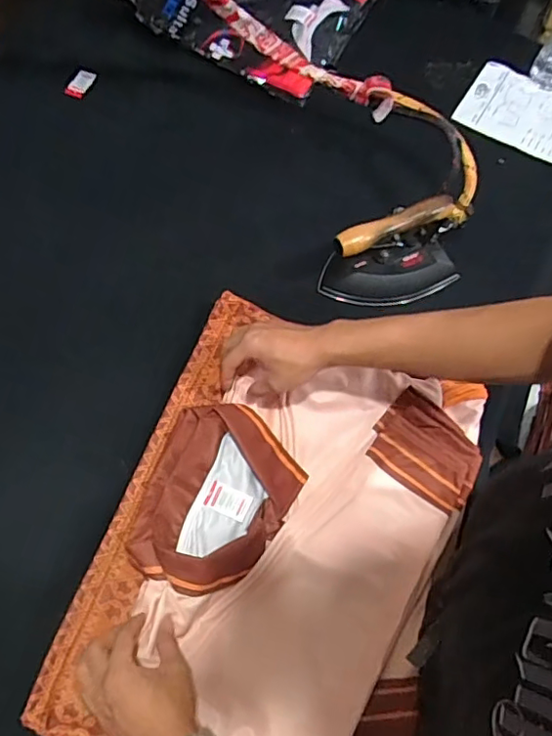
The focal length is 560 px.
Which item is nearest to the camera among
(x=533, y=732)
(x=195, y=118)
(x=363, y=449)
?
(x=533, y=732)

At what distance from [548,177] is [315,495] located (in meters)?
0.675

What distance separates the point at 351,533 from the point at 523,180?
659 millimetres

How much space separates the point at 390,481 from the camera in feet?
2.239

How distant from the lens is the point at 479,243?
949 millimetres

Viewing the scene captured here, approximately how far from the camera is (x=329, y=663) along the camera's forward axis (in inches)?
23.19

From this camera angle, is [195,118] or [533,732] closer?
[533,732]

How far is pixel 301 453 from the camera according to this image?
2.257 feet

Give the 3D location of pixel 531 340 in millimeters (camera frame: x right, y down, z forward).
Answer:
(240, -24, 523)

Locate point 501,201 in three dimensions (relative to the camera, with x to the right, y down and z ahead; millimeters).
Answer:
(371, -270, 931)

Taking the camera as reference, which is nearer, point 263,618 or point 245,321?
point 263,618

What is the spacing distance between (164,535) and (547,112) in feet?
3.114

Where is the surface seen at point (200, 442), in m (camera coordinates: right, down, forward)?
(-0.087, 0.087, 0.635)

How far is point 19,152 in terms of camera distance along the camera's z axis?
0.920 m

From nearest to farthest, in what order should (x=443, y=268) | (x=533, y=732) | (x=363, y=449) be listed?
(x=533, y=732), (x=363, y=449), (x=443, y=268)

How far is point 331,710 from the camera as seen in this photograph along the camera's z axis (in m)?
0.569

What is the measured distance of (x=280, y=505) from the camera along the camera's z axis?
25.25 inches

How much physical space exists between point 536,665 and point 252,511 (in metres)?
0.377

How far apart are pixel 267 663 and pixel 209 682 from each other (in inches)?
2.55

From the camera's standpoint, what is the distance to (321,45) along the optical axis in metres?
0.989

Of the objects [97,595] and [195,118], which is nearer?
[97,595]

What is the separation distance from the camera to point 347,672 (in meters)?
0.583

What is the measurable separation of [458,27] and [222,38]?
0.504 m
